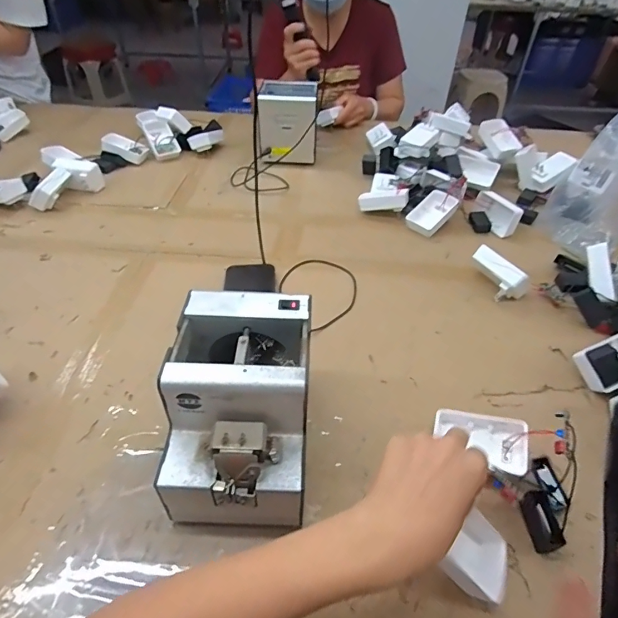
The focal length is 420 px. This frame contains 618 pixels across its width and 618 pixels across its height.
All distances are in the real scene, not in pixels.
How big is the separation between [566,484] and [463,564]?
0.119 meters

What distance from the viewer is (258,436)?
366 mm

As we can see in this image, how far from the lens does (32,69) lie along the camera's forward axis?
1.183m

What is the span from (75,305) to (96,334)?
0.246 ft

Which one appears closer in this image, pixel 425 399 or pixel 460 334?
pixel 425 399

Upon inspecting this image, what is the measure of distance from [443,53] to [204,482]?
7.957 feet

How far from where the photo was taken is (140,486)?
1.398ft

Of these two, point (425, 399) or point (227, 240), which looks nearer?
point (425, 399)

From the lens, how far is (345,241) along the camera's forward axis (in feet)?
2.499

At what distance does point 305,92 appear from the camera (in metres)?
0.937

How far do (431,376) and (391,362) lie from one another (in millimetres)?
53

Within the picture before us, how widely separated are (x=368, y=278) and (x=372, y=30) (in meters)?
0.906

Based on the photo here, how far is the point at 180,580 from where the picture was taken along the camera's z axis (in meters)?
0.278

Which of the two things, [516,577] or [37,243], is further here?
[37,243]

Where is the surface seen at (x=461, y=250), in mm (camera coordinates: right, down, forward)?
(266, -102, 742)

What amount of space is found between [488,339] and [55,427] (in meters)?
0.556

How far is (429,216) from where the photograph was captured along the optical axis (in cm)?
78.6

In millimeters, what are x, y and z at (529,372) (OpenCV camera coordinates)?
(286, 82, 551)

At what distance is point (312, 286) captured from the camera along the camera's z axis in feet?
2.162

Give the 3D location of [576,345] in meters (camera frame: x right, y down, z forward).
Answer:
(0.370, 0.050, 0.587)

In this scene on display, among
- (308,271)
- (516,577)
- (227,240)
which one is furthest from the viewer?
(227,240)

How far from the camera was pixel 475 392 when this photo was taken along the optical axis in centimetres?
53.1

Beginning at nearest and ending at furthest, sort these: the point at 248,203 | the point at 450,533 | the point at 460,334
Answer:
the point at 450,533 < the point at 460,334 < the point at 248,203
